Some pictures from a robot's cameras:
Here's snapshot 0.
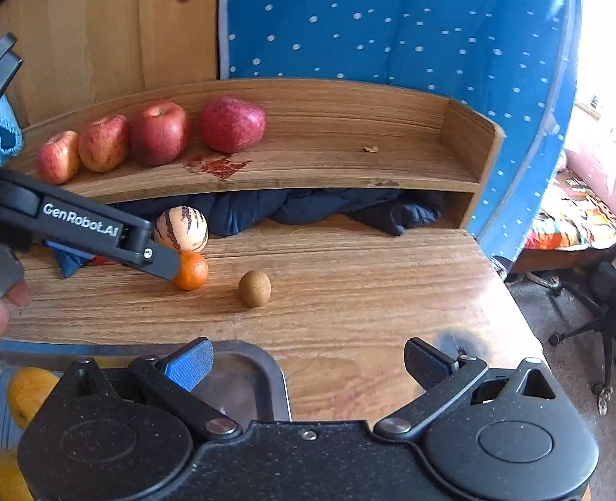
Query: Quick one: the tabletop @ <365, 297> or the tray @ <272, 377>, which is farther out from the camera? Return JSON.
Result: {"result": "tabletop"}
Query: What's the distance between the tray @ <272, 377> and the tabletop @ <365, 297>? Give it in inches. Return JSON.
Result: {"result_in": 4.3}
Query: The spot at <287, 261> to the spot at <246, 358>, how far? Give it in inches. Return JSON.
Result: {"result_in": 4.3}
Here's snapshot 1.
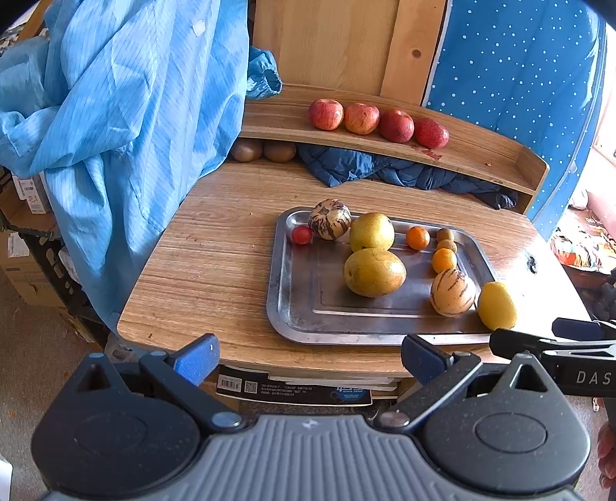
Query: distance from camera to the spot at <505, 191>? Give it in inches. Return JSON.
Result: {"result_in": 19.3}
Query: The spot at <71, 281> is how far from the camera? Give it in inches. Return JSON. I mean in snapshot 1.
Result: {"result_in": 23.5}
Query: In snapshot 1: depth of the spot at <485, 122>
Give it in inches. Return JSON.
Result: {"result_in": 19.0}
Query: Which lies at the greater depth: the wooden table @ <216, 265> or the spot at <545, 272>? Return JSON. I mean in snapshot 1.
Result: {"result": "spot at <545, 272>"}
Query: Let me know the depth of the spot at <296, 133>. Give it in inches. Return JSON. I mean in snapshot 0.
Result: {"result_in": 12.9}
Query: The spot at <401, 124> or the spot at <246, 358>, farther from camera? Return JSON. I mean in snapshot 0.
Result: {"result": "spot at <401, 124>"}
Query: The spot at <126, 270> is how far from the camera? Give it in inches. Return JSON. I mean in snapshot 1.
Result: {"result_in": 13.3}
